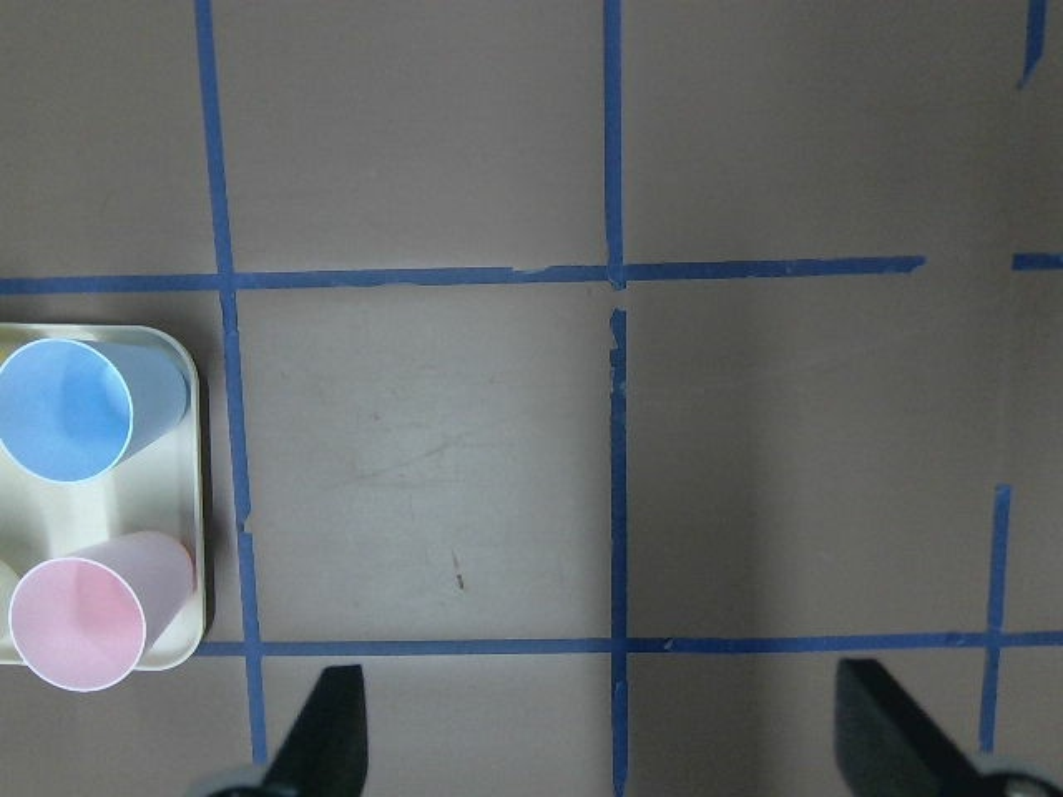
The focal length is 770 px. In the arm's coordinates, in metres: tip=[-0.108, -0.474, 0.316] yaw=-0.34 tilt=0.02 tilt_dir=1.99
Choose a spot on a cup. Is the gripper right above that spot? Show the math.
Cup: pixel (87, 613)
Going straight down, the gripper lands at: (568, 442)
Offset right in the picture ≈ -0.293 m
Offset up in the picture ≈ -0.093 m
Picture right, in the arm's axes = (cos(yaw), sin(yaw)) = (cos(-0.34), sin(-0.34)) = (0.943, -0.333)
Picture up, in the arm's axes = (-sin(yaw), cos(yaw)) = (0.333, 0.943)
Move = offset right × picture right + offset up × picture up = -0.293 × (0.943, -0.333) + (-0.093) × (0.333, 0.943) = (-0.307, 0.010) m
Target = tip + move = (-0.108, -0.474) + (-0.307, 0.010) = (-0.415, -0.464) m
Distance to move = √((-0.307)² + 0.010²) = 0.307 m
Lined up (within 0.02 m)? 0.307 ≥ 0.02, so no
